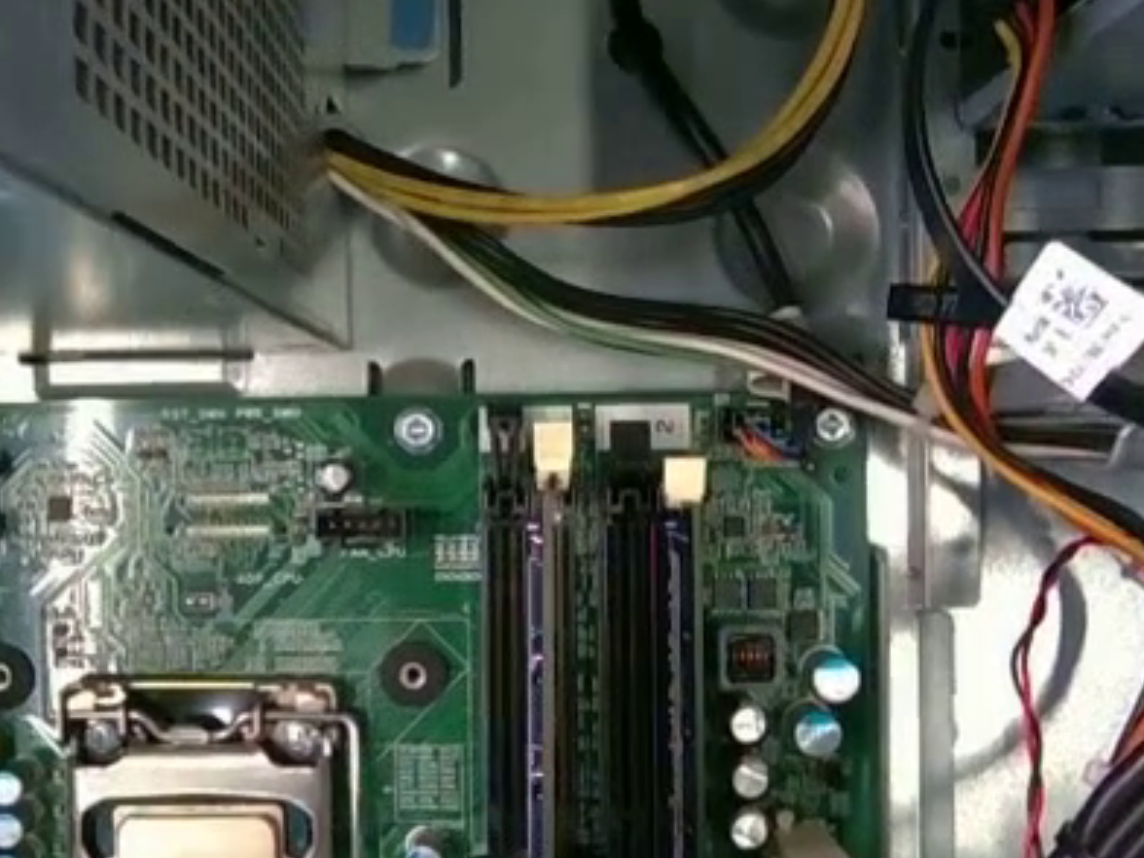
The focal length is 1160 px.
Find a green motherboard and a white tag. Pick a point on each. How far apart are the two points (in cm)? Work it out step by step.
Green motherboard: pixel (7, 736), depth ≈ 20.7 cm
White tag: pixel (1072, 322), depth ≈ 12.3 cm
Difference across the image ≈ 16.1 cm
Depth difference = 20.7 − 12.3 = 8.4 cm
Straight-line distance = √(difference across the image² + depth difference²) = √(16.1² + 8.4²) = 18.2 cm
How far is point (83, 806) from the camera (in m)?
0.20
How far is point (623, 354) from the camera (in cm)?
20.9
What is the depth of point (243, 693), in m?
0.20
